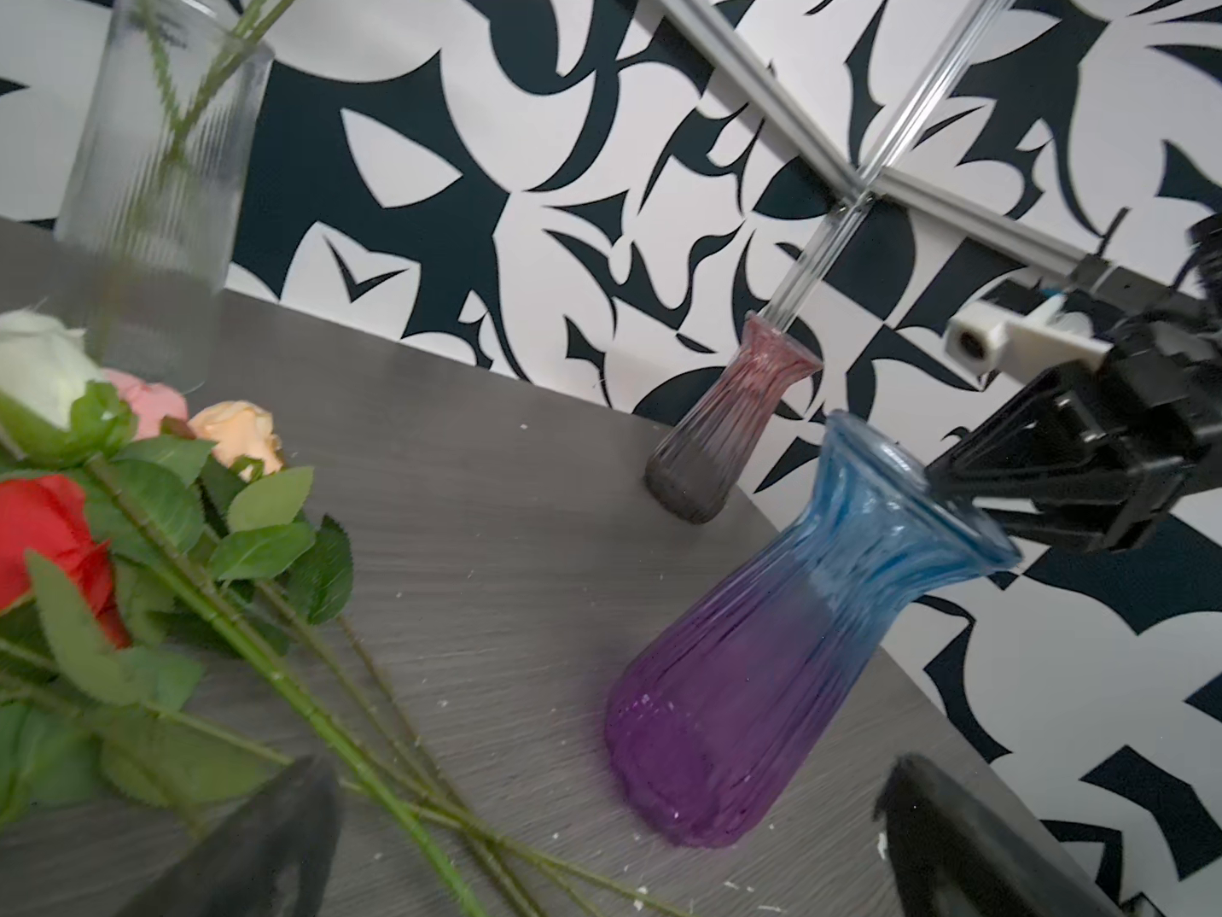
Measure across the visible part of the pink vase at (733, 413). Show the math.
Real span ≈ 21.5 cm
Opposite edges: (667, 508), (788, 336)
Span in the image = √((788 − 667)² + (508 − 336)²) = 210 px
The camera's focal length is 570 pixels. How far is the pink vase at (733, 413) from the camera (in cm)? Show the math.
Depth = focal length × real span / span in the image = 570 × 21.5 / 210 = 58.4 cm
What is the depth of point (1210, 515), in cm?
56.3
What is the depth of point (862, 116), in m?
0.79
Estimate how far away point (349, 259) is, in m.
0.58
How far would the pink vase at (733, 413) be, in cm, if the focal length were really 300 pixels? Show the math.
Depth = focal length × real span / span in the image = 300 × 21.5 / 210 = 30.7 cm
